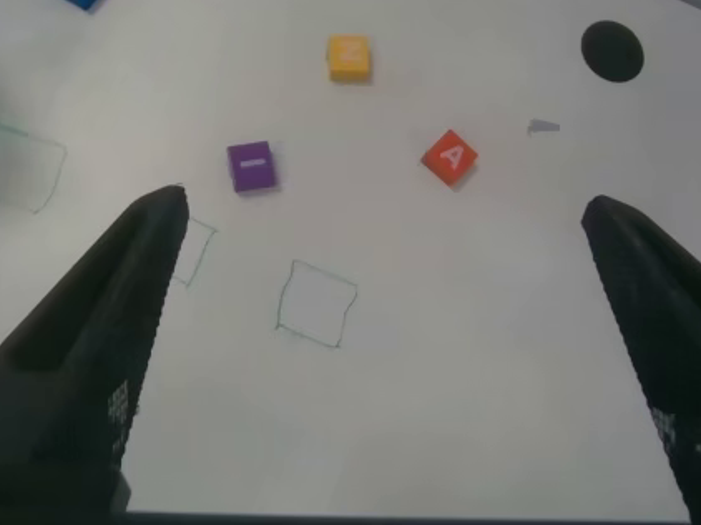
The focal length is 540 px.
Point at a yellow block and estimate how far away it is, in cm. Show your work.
Position in the image: (349, 45)
Endpoints: (348, 35), (348, 80)
Size in the image = 80 - 35 = 45 px
True size: about 3.4 cm
Distance = focal length * true size / size in the image = 540 * 3.4 / 45 = 40.8 cm
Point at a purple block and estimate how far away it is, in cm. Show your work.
Position in the image: (250, 157)
Endpoints: (248, 143), (256, 189)
Size in the image = sqrt((256 - 248)^2 + (189 - 143)^2) = 47 px
True size: about 3.3 cm
Distance = focal length * true size / size in the image = 540 * 3.3 / 47 = 37.9 cm
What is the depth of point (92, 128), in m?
0.383
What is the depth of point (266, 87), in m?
0.410
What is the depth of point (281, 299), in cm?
37.8
